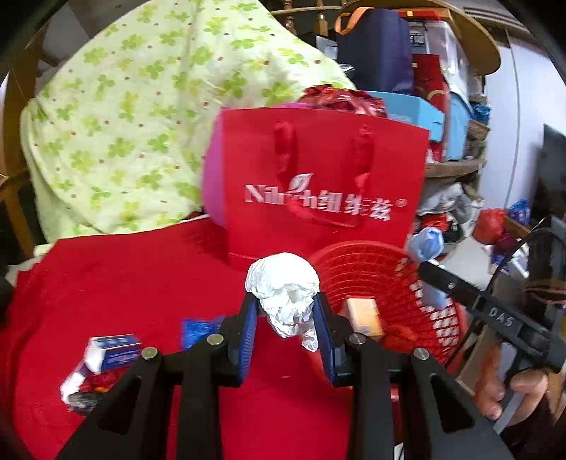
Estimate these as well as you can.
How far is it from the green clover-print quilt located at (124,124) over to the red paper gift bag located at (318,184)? 911 mm
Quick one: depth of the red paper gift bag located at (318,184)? 292 mm
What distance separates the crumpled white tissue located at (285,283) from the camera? 112 mm
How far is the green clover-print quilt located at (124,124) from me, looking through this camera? 635 mm
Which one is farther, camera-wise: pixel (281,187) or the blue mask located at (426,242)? pixel (281,187)
